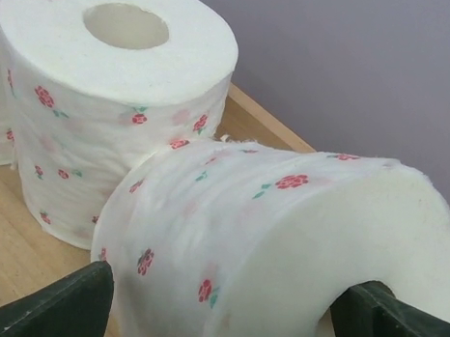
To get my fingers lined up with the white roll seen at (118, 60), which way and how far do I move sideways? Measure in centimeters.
left: 4.4 centimeters

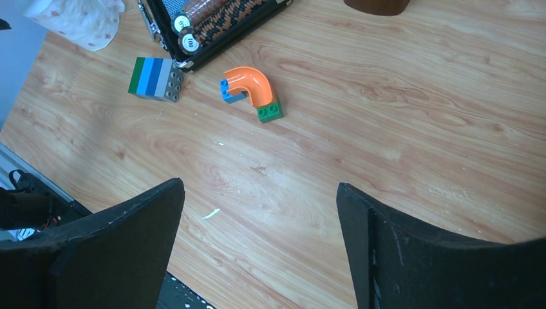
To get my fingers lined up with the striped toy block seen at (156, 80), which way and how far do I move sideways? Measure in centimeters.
left: 18.0 centimeters

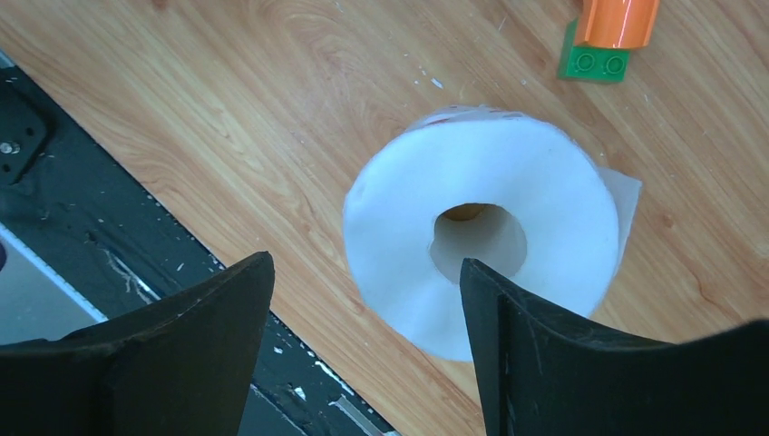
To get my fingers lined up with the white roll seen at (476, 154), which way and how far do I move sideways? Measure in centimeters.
right: 4.2 centimeters

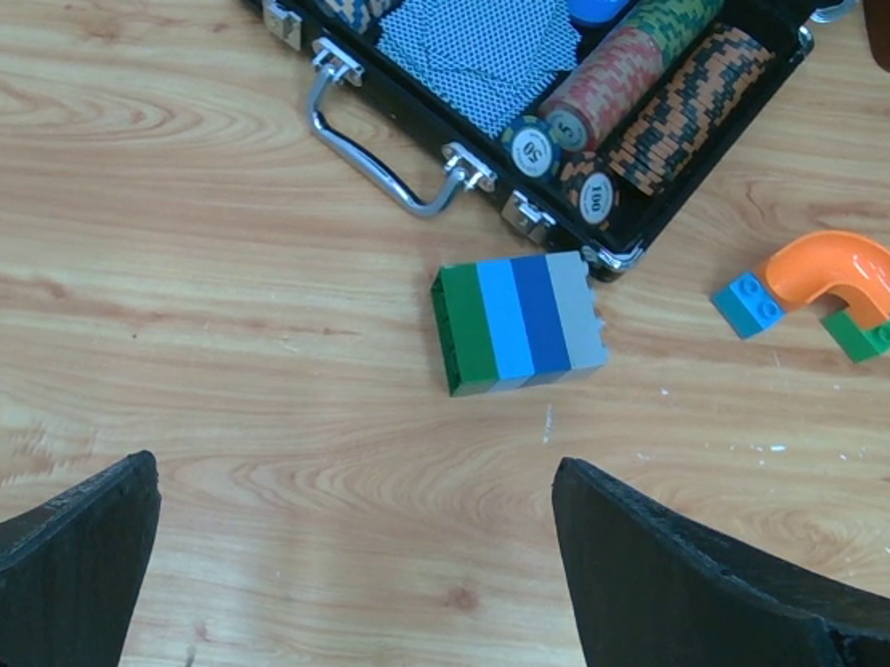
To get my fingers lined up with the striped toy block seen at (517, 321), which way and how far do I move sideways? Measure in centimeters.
right: 8.0 centimeters

